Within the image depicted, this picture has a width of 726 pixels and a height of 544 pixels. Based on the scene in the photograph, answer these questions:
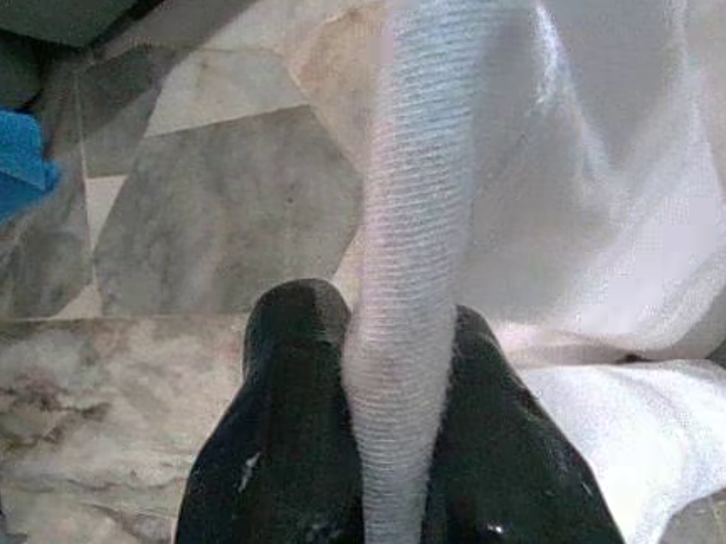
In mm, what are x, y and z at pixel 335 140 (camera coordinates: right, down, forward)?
(-39, -179, 926)

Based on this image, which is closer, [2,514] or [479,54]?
[479,54]

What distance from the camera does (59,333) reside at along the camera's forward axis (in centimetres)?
111.3

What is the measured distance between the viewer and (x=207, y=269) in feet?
3.249

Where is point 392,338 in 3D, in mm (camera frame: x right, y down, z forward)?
(3, 6, 61)

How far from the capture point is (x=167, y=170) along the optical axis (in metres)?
1.047

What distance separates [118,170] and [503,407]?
3.689ft

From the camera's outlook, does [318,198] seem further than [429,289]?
Yes

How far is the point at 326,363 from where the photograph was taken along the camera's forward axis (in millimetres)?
66

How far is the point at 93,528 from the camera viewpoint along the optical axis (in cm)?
102.3

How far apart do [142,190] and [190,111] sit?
14.8cm

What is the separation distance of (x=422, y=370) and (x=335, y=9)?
38.04 inches

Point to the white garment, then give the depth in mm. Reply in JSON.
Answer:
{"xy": [422, 195], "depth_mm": 59}

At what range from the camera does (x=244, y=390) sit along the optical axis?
0.067 meters

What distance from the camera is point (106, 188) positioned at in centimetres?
110.0

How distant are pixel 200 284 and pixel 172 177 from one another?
18.1 cm

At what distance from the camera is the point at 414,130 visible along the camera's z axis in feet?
0.193

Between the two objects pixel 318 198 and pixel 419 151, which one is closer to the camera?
pixel 419 151
